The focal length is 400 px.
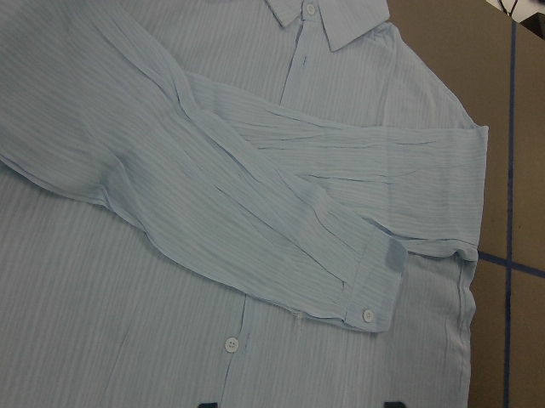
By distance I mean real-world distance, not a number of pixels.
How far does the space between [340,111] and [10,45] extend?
1.035ft

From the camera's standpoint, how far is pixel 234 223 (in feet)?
1.201

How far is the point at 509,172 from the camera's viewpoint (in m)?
0.567

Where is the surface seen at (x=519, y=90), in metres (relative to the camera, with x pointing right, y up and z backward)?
(0.382, 0.180, -0.613)

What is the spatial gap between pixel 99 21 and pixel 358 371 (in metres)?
0.410

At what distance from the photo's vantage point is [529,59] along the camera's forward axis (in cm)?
64.1

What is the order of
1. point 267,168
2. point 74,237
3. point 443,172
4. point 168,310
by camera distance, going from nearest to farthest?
point 74,237 < point 168,310 < point 267,168 < point 443,172

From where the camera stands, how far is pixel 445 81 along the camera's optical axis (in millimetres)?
539

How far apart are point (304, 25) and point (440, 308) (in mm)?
359

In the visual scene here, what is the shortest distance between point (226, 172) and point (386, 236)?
0.193 meters

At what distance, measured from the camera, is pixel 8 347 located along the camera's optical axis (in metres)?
0.278

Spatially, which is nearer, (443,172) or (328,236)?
(328,236)

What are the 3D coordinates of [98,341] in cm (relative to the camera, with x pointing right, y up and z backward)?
(-13.4, -10.4, -30.4)

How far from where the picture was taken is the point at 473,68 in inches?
22.47

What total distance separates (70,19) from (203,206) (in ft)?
0.639

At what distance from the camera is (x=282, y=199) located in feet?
1.287

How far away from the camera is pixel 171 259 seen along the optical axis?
0.337 m

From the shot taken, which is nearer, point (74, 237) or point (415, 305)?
point (74, 237)

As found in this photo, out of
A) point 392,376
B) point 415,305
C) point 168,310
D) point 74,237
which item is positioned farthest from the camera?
point 415,305

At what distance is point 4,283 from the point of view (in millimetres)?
283

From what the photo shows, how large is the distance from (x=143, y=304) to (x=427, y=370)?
317 mm

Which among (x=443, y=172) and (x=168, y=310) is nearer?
(x=168, y=310)

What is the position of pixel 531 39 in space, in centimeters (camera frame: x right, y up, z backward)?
(43.1, 27.9, -65.5)
